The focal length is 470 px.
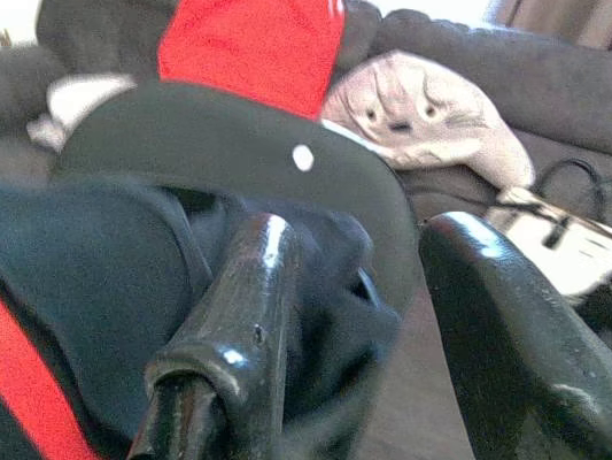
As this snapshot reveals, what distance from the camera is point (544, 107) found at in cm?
103.6

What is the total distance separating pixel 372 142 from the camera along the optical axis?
0.98 metres

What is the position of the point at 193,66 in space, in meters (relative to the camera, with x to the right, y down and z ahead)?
(-0.236, -0.344, 0.952)

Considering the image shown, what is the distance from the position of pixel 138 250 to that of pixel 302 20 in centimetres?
97.0

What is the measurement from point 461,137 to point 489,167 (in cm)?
8.8

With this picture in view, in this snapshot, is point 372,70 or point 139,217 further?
point 372,70

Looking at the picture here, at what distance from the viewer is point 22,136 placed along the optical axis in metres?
0.91

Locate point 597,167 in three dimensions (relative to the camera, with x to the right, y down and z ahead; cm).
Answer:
(63.5, -13.7, 103.1)

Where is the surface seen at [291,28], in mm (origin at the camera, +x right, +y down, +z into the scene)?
(-32, -444, 1001)

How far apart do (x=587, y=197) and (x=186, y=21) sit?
0.94m

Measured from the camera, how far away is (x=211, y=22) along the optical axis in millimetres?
974

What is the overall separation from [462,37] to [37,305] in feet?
3.80

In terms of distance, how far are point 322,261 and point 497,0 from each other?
117.2 cm

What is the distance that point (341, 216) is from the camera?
1.324ft

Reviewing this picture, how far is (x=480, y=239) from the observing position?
0.264ft

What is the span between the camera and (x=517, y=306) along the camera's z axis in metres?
0.07

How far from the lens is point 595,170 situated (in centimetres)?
102.0

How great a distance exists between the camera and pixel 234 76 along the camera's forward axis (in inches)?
38.07

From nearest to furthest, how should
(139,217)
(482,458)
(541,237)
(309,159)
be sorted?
1. (482,458)
2. (139,217)
3. (309,159)
4. (541,237)

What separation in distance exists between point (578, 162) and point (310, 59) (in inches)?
24.61

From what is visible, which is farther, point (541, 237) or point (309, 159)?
point (541, 237)

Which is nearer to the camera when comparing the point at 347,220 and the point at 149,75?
the point at 347,220

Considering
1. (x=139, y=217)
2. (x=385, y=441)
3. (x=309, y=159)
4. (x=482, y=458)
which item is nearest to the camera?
(x=482, y=458)
